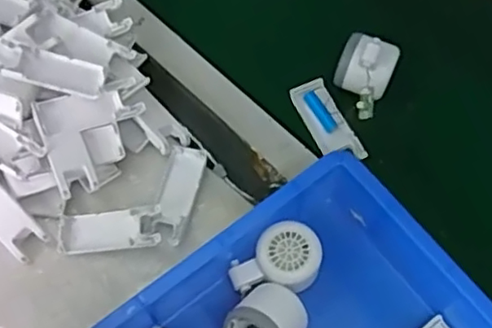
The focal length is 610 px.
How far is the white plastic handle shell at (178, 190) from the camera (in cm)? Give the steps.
Endpoints: (194, 147), (166, 241)
Physical size ≈ 9.9 cm
Size in the image = √((194 − 166)² + (241 − 147)²) = 98 px
Distance from the camera = focal length × physical size ÷ size in the image = 610 × 9.9 ÷ 98 = 61.6 cm
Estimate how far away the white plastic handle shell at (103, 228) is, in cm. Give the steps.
Endpoints: (58, 244), (160, 233)
Physical size ≈ 10.0 cm
Size in the image = √((160 − 58)² + (244 − 233)²) = 103 px
Distance from the camera = focal length × physical size ÷ size in the image = 610 × 10.0 ÷ 103 = 59.2 cm
